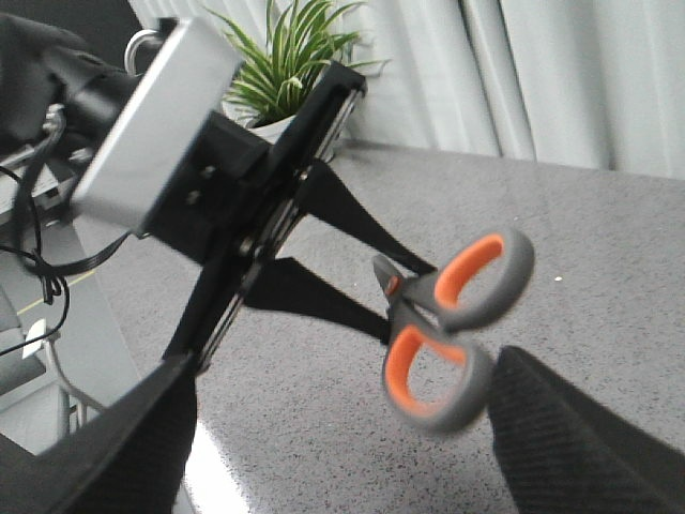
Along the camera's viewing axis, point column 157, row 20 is 19 centimetres out.
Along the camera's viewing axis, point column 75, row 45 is 25 centimetres out.
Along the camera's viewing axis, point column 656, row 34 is 54 centimetres out.
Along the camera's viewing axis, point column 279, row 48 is 111 centimetres out.
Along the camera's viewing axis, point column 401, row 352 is 22 centimetres out.
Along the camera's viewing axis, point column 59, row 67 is 24 centimetres out.
